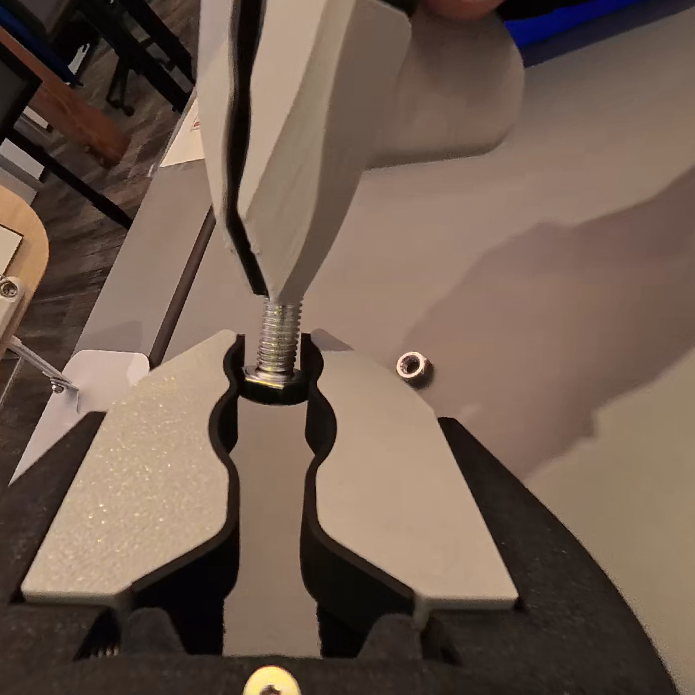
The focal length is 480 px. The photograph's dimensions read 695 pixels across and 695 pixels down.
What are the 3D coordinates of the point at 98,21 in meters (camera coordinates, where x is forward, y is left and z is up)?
(0.764, 0.423, 0.546)

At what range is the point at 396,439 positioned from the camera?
0.301ft

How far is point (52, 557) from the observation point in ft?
0.20

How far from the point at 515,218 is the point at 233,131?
0.744 feet

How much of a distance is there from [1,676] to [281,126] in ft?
0.29

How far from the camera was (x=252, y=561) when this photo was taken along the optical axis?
0.28 metres

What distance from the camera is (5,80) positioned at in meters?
0.83

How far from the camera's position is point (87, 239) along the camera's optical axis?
2.57 meters

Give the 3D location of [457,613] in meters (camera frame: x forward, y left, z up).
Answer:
(0.064, -0.013, -0.035)

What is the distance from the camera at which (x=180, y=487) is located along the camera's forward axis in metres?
0.07

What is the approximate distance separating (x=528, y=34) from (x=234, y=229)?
331mm

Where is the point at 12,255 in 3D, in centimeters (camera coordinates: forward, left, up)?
(31.8, 24.8, 6.8)

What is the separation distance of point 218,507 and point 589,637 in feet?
0.17

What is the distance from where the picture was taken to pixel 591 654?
0.06m

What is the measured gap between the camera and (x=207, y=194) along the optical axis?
0.51 metres

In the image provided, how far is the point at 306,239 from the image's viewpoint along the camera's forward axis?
9.4 centimetres
